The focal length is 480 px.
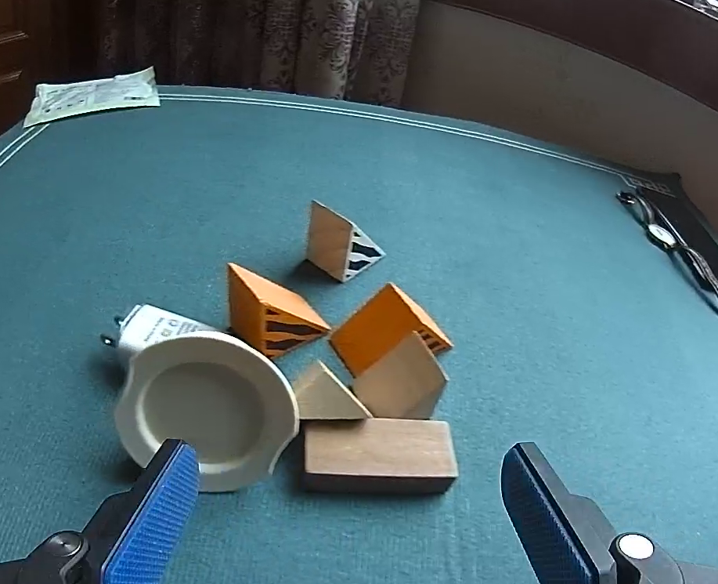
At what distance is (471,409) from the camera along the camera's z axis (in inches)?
8.61

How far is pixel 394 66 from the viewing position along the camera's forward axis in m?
0.70

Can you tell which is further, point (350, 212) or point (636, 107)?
point (636, 107)

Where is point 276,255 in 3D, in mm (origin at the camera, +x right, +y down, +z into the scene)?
(-49, -22, 283)

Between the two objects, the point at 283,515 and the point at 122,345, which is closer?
the point at 283,515

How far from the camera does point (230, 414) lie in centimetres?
16.2

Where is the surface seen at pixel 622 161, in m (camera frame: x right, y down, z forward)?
(0.358, -0.181, 0.570)

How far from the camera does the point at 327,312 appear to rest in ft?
0.83

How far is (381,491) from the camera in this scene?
17.7 cm

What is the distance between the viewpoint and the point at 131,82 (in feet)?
1.52

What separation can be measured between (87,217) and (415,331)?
22.8 centimetres

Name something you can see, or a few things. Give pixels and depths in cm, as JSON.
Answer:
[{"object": "blocks", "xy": [378, 466], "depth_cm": 17.5}]

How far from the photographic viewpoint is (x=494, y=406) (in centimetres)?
22.2

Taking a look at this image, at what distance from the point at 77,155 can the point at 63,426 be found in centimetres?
26.8

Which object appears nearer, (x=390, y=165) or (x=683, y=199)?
(x=390, y=165)

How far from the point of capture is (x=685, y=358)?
10.75 inches

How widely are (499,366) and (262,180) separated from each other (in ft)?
0.71
